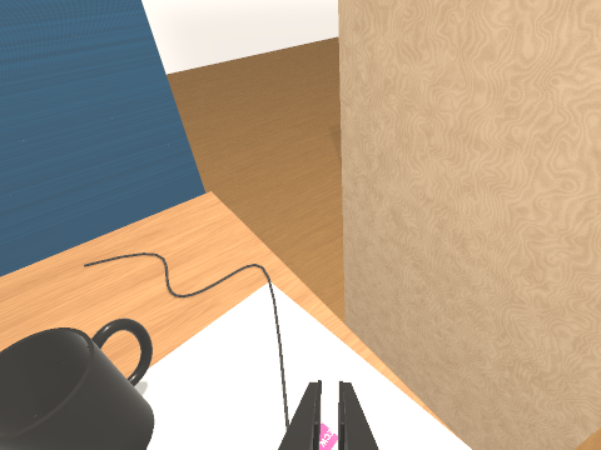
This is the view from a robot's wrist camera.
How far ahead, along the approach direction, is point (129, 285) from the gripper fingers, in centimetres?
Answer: About 31.9 cm.
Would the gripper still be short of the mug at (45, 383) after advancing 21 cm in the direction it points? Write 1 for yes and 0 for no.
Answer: 0
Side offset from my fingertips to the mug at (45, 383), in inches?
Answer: 9.0 in to the left.
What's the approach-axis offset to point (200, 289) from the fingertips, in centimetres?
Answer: About 31.0 cm.
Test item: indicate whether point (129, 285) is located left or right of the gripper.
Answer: Left.
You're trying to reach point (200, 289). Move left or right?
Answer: Left.
